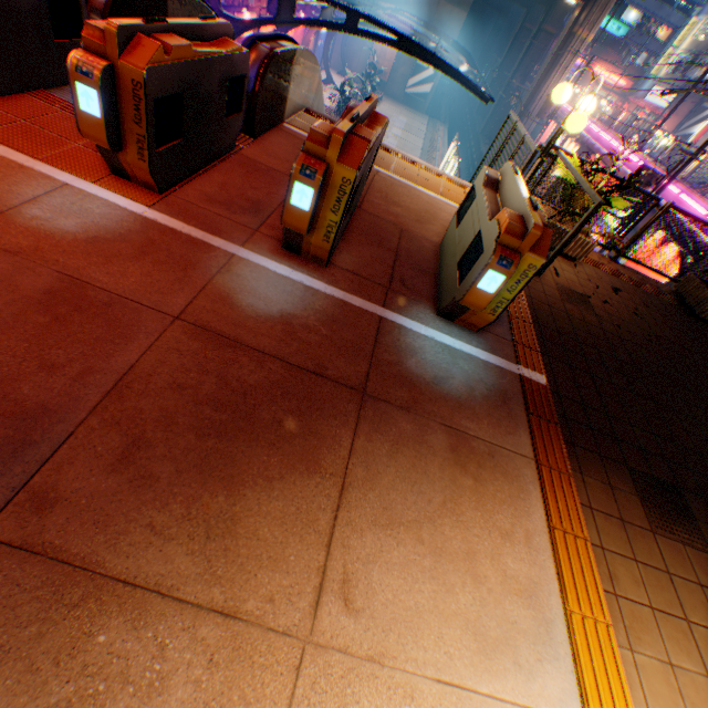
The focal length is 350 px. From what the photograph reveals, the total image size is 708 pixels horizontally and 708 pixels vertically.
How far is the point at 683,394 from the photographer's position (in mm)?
4559

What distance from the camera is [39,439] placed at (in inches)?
70.7

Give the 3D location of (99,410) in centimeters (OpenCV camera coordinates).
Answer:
(-143, 32, 198)

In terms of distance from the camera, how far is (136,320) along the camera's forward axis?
2451 mm

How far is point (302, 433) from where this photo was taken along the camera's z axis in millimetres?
2328

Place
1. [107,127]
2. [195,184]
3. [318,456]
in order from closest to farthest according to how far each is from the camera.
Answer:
1. [318,456]
2. [107,127]
3. [195,184]

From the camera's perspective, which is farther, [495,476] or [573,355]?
[573,355]

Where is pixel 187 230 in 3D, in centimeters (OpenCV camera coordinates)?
(-153, -114, 326)

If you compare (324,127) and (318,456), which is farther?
(324,127)

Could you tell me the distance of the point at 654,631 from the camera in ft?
7.48

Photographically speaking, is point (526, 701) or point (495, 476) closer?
point (526, 701)

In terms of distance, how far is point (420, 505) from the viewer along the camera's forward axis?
229 centimetres

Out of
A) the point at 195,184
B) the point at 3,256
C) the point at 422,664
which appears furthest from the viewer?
the point at 195,184

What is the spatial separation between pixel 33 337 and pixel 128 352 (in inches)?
19.9

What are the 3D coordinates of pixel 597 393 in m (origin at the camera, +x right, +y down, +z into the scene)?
(2.67, 0.43, 3.88)

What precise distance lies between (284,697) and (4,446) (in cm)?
175

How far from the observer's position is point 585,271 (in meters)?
6.34

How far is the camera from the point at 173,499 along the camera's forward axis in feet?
6.00

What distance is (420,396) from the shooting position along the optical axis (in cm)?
292

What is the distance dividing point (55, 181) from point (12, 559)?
3070 millimetres

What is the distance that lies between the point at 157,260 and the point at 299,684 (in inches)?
115

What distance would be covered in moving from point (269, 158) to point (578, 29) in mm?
37400

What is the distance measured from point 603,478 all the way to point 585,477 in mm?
207
